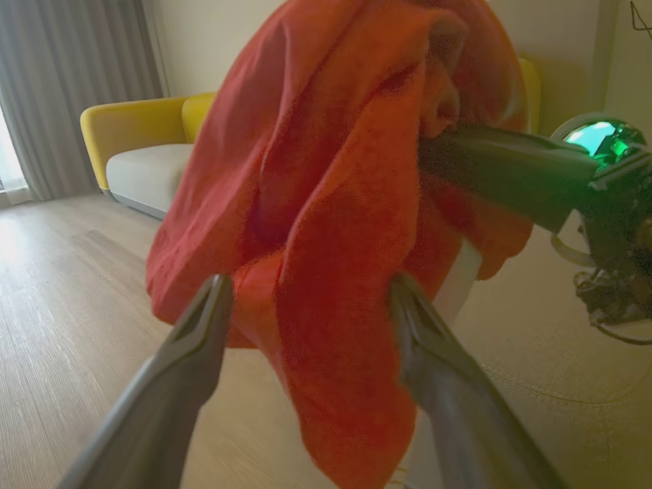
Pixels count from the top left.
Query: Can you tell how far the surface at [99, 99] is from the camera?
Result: 297.2 centimetres
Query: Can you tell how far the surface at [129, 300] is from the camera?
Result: 131.5 centimetres
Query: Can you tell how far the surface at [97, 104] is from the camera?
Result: 296.4 centimetres
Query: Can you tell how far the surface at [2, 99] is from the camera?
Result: 256.2 centimetres
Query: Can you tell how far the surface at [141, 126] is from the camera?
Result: 252.2 centimetres
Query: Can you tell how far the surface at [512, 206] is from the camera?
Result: 13.8 centimetres
